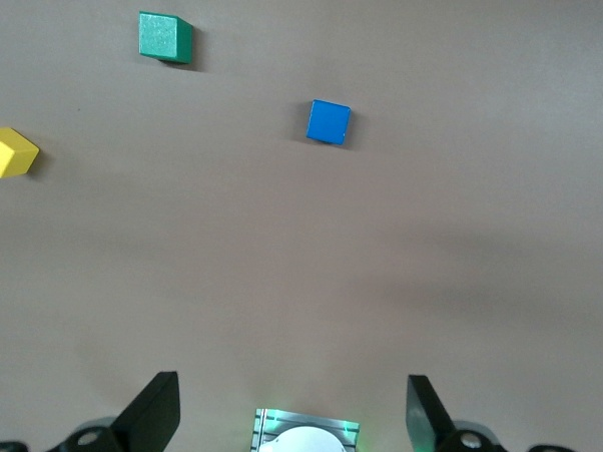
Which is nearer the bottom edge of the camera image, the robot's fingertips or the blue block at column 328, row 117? The robot's fingertips are closer to the bottom edge than the blue block at column 328, row 117.
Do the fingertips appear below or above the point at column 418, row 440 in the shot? In the shot, the fingertips are above the point at column 418, row 440.
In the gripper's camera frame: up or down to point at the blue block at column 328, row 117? I'd say up.
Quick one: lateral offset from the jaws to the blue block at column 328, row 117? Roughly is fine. Just about 2 cm to the right.
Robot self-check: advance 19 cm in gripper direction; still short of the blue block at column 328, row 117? yep
